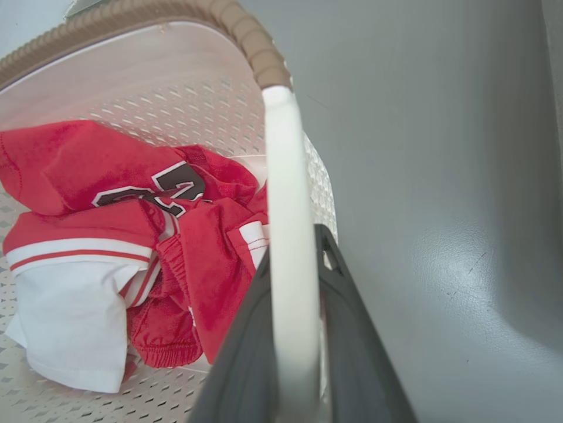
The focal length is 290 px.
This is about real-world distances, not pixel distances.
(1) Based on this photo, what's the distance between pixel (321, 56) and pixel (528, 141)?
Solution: 17.5 cm
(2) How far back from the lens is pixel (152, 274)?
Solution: 21.9 cm
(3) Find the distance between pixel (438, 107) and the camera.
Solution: 21.8 cm
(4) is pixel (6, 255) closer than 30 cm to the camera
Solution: yep
